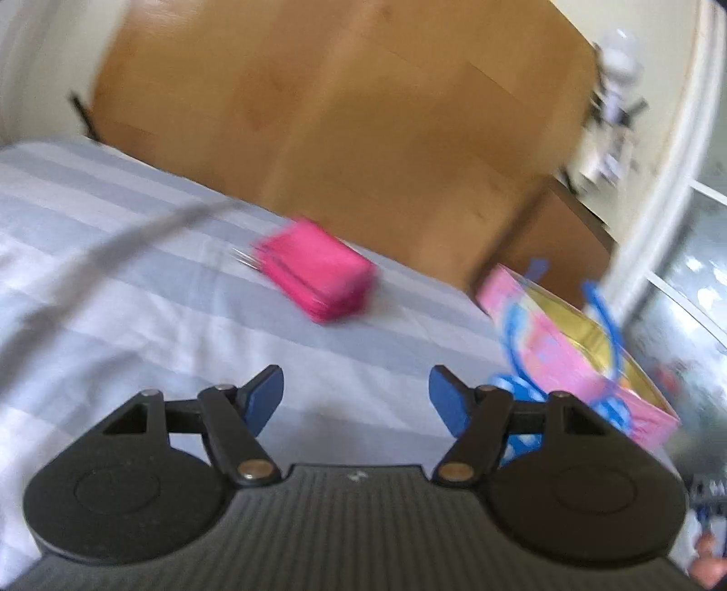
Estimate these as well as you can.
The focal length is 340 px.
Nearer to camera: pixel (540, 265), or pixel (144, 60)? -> In the comparison between pixel (540, 265) and pixel (144, 60), the closer to the camera is pixel (144, 60).
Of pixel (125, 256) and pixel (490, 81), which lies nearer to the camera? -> Comparing pixel (125, 256) with pixel (490, 81), the nearer to the camera is pixel (125, 256).
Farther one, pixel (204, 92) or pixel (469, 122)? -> Ranking pixel (204, 92) and pixel (469, 122) by depth, the farther comes out as pixel (469, 122).
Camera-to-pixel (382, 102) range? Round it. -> The camera sees pixel (382, 102) at a depth of 40 cm.
